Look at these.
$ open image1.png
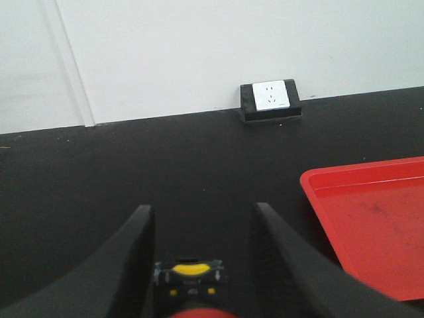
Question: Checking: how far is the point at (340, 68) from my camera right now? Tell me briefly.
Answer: Roughly 891 millimeters.

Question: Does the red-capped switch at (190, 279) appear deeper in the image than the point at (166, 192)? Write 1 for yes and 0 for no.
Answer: 0

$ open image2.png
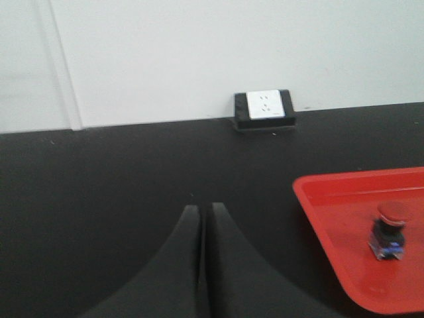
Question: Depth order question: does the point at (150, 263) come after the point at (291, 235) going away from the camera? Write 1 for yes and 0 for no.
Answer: 0

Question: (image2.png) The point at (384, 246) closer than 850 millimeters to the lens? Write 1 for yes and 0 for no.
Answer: 1

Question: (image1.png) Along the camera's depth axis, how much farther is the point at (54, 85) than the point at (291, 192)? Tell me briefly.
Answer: Just about 282 millimeters.

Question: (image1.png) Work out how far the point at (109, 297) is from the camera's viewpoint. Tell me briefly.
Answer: That's 63 millimeters.

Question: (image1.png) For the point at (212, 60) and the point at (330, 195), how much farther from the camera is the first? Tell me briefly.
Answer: Approximately 287 millimeters.

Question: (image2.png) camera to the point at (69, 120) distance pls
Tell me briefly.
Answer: Estimated at 894 millimeters.

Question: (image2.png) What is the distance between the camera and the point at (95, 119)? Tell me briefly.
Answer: I'd estimate 900 millimeters.

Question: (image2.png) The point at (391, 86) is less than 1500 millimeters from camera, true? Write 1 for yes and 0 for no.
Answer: 1

